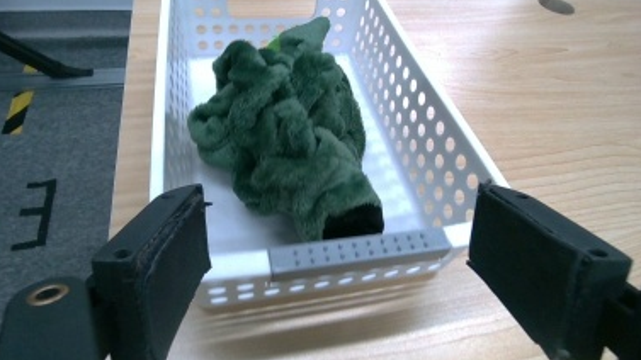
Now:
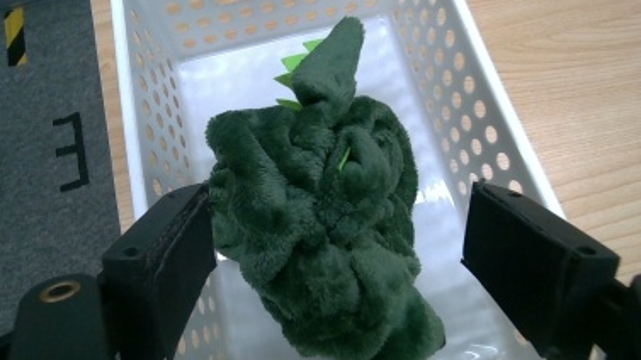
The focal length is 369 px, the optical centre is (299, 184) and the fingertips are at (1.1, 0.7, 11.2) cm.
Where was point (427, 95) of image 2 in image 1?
[379, 102]
